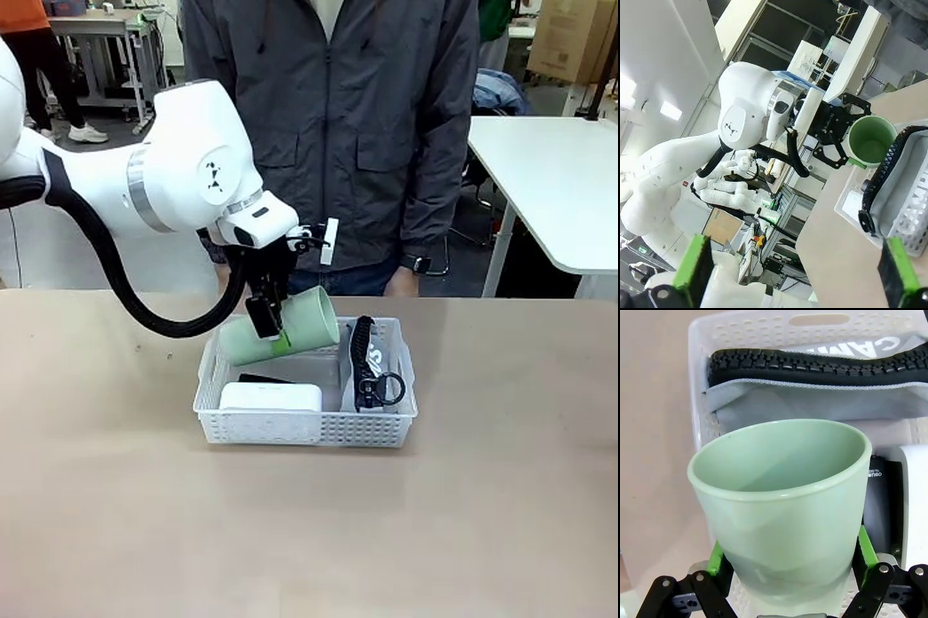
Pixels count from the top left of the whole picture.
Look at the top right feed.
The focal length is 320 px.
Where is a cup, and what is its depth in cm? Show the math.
Position in the image: (869, 139)
Edges: (857, 164), (880, 117)
Apparent size = √((880 − 857)² + (164 − 117)²) = 52 px
Physical size ≈ 9.7 cm
Distance = focal length × physical size / apparent size = 320 × 9.7 / 52 = 59.7 cm
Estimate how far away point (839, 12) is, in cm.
502.4
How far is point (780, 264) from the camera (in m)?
2.388
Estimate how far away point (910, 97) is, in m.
0.766
